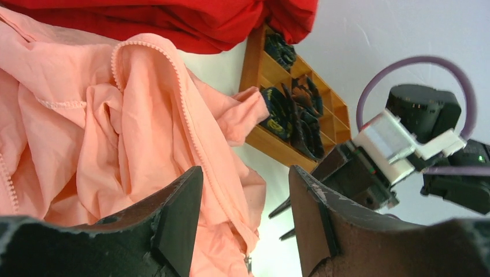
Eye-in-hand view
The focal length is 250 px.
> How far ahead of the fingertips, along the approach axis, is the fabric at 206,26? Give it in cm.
24
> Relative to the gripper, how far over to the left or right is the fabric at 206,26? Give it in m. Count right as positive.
-0.05
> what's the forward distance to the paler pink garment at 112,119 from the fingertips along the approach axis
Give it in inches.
3
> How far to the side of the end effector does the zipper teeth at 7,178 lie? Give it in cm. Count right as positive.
-16
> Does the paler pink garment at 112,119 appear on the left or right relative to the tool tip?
left
